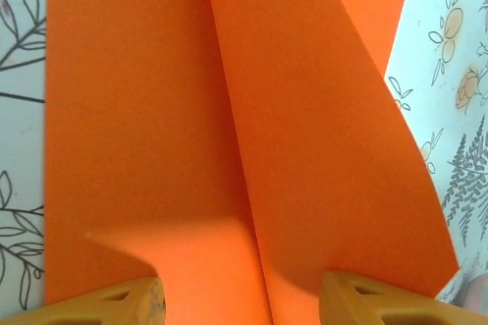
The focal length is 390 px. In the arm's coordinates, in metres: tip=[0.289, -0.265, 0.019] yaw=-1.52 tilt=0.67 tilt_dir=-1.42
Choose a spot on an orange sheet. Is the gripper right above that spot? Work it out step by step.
Orange sheet: pixel (314, 107)
Where the gripper would land: (213, 268)
Gap right in the image ≈ 0.013 m
Gap up in the image ≈ 0.045 m
Image right, in the arm's axes = (cos(yaw), sin(yaw)) = (cos(-1.52), sin(-1.52)) = (0.051, -0.999)
Image up, in the arm's axes = (-sin(yaw), cos(yaw)) = (0.999, 0.051)
Move = gap right · image right + gap up · image up = 0.013 · (0.051, -0.999) + 0.045 · (0.999, 0.051) = (0.046, -0.011) m
Target = tip + move = (0.289, -0.265) + (0.046, -0.011) = (0.335, -0.276) m
Distance to move = √(0.046² + (-0.011)²) = 0.047 m
Lined up (within 0.02 m)? 0.047 ≥ 0.02, so no
